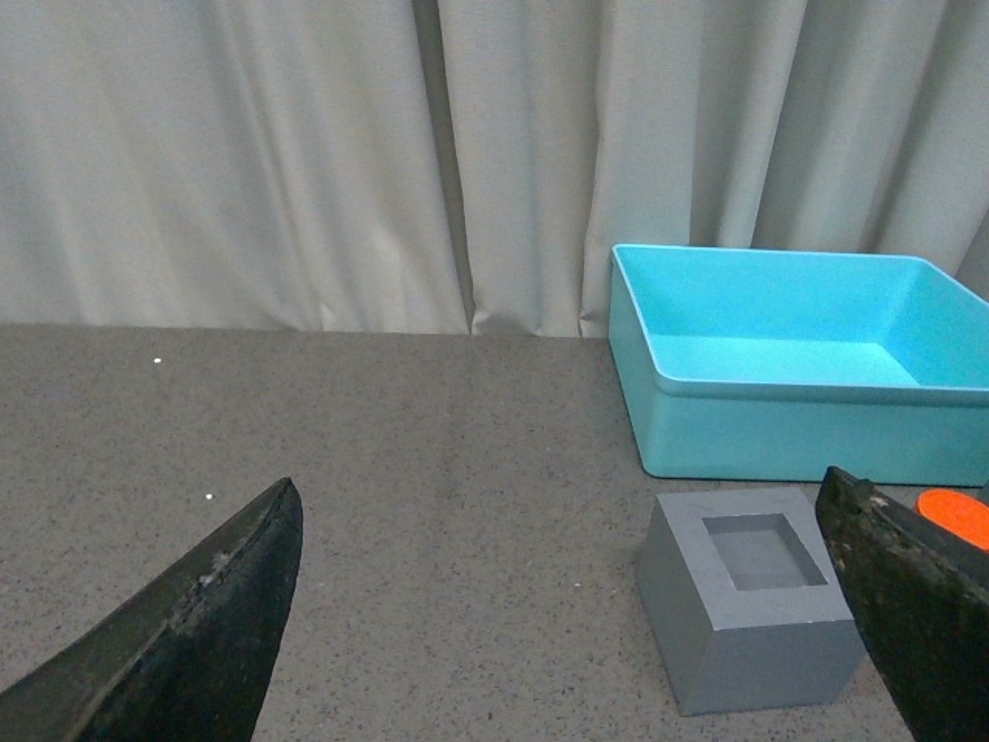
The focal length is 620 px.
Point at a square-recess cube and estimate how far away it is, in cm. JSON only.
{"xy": [750, 620], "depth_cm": 29.3}
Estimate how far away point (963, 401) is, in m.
0.425
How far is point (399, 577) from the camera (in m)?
0.404
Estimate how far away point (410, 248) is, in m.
0.620
